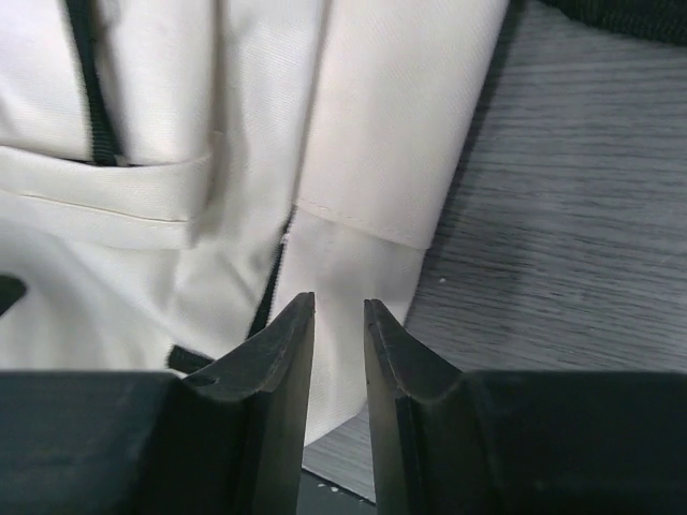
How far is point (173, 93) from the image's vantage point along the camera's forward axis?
115mm

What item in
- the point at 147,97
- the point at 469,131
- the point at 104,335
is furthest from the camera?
the point at 104,335

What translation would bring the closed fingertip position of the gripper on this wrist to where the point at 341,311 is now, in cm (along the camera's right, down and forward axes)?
(0.2, 0.2, 0.8)

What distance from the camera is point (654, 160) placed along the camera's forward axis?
115mm

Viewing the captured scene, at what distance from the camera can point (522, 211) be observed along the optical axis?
0.442 ft

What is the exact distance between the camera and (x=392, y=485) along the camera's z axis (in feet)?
0.24

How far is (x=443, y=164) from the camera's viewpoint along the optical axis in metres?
0.13

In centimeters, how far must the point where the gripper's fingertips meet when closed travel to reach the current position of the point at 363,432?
6.8

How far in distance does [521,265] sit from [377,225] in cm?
4.9

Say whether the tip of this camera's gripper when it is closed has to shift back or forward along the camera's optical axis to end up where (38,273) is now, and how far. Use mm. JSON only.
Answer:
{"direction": "forward", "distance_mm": 59}

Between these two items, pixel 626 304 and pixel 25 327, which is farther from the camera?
pixel 25 327

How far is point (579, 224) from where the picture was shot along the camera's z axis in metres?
0.13

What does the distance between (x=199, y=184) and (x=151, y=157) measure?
1.5 centimetres

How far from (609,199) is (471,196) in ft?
0.13

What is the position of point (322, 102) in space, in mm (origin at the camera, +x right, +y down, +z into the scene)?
(-7, -48, 131)

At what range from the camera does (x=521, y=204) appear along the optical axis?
5.29 inches

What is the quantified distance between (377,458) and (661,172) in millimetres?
109

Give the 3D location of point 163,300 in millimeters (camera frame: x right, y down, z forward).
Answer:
(-72, 17, 166)

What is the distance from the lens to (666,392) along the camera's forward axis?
3.4 cm

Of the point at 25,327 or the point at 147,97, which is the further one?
the point at 25,327

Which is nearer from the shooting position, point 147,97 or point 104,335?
point 147,97

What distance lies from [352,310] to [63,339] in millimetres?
167

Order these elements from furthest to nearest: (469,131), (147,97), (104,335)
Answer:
(104,335) > (469,131) > (147,97)

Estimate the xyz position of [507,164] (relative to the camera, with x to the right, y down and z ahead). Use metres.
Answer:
(0.052, -0.030, 0.134)

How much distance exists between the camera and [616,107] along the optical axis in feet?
0.39

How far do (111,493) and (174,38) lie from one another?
113 millimetres

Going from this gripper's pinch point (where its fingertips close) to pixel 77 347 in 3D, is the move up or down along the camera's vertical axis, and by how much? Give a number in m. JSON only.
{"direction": "down", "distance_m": 0.029}
